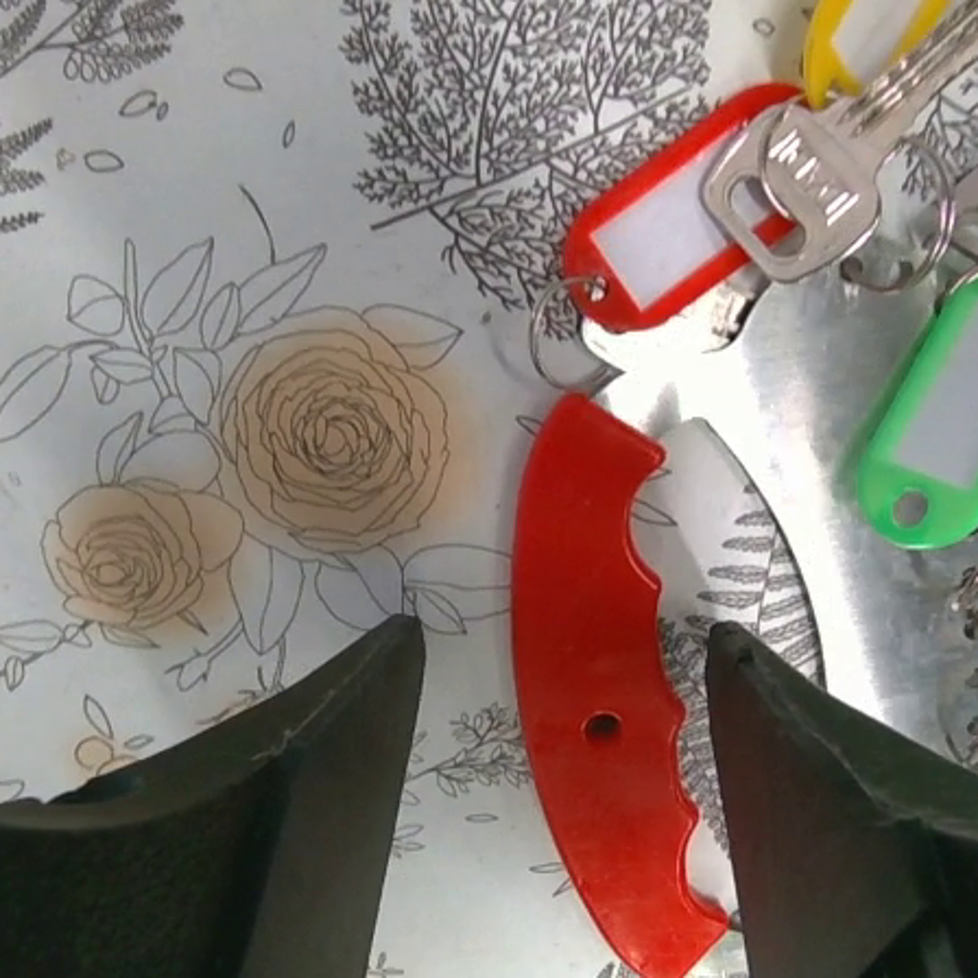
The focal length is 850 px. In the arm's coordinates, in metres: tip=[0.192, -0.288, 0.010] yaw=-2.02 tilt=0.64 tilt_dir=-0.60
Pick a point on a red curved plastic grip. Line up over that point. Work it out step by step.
Red curved plastic grip: pixel (603, 721)
Going straight down, the gripper lands at: (553, 641)
Offset right in the picture ≈ 0.009 m
Offset up in the picture ≈ -0.016 m
Picture right, in the arm's axes = (cos(yaw), sin(yaw)) = (cos(-2.02), sin(-2.02)) = (-0.434, -0.901)
Picture up, in the arm's axes = (-sin(yaw), cos(yaw)) = (0.901, -0.434)
Move = offset right * picture right + offset up * picture up = 0.009 * (-0.434, -0.901) + (-0.016) * (0.901, -0.434) = (-0.018, -0.001) m
Target = tip + move = (0.192, -0.288) + (-0.018, -0.001) = (0.174, -0.289) m
Distance to move = sqrt((-0.018)^2 + (-0.001)^2) = 0.018 m
Lined up already (within 0.02 m)? 0.018 < 0.02, so yes
